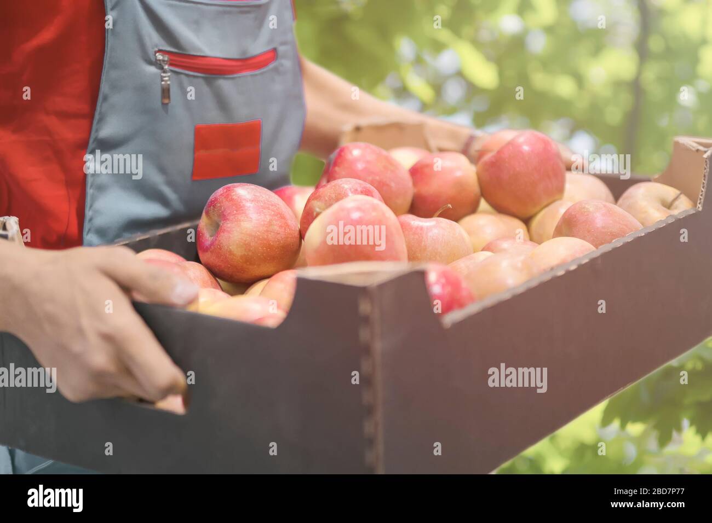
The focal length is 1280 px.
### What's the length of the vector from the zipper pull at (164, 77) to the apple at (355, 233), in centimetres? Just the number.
27.7

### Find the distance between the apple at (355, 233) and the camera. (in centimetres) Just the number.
100.2

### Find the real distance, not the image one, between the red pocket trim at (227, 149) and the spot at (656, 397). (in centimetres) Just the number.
84.7

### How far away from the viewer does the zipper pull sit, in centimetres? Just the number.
116.2

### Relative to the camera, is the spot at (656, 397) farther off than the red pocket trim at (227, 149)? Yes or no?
yes

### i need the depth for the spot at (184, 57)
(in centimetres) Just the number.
118.3

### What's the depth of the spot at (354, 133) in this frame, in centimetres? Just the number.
137.9

